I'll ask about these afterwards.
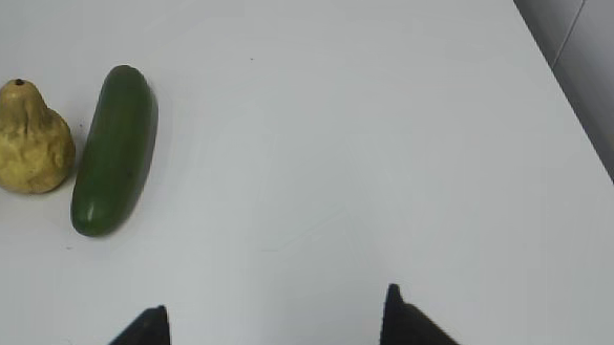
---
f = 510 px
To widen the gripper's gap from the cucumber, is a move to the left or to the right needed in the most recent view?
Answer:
right
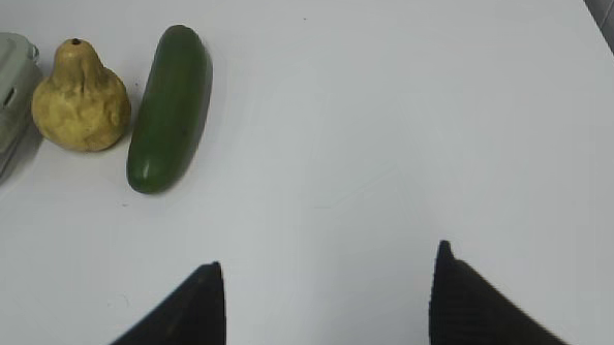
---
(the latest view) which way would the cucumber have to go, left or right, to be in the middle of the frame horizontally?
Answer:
right
